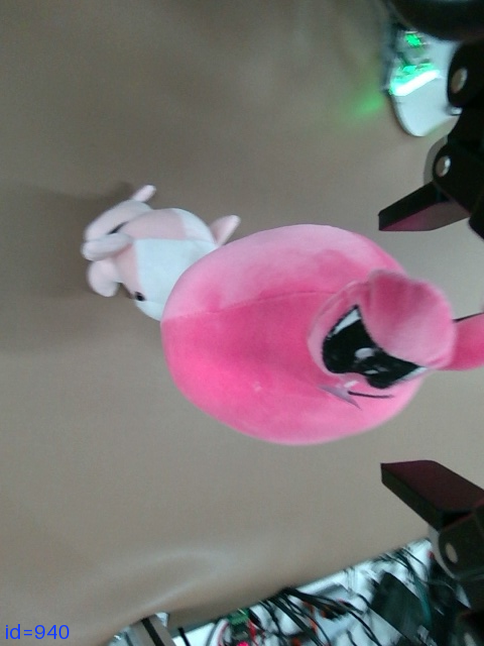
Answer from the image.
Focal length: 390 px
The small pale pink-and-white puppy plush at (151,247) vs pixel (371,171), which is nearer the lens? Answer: The small pale pink-and-white puppy plush at (151,247) is the nearer one.
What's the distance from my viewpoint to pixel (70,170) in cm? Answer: Roughly 46.2 cm from the viewpoint.
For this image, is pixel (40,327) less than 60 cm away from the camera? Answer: yes
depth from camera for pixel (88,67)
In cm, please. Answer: About 47.4 cm from the camera.
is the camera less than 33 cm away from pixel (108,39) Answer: no
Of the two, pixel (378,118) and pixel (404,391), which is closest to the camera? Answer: pixel (404,391)
